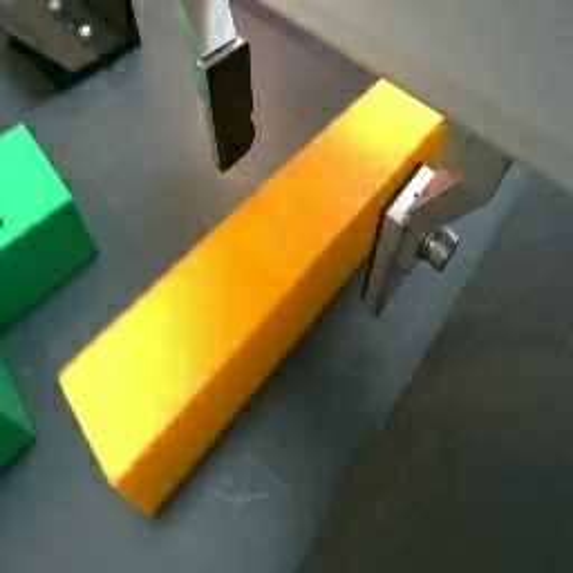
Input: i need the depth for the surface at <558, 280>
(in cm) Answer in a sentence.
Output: The estimated depth of the surface at <558, 280> from the camera is 12.5 cm.
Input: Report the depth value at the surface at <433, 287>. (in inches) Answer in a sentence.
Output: Measured from the camera, the surface at <433, 287> is 6.7 in away.
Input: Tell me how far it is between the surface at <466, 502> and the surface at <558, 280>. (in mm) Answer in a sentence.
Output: The direct distance between the surface at <466, 502> and the surface at <558, 280> works out to 75 mm.
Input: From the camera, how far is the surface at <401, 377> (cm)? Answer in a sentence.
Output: The surface at <401, 377> appears at a camera distance of 15.1 cm.
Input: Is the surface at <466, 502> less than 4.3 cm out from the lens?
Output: nope
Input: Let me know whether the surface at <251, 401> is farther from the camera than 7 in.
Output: nope
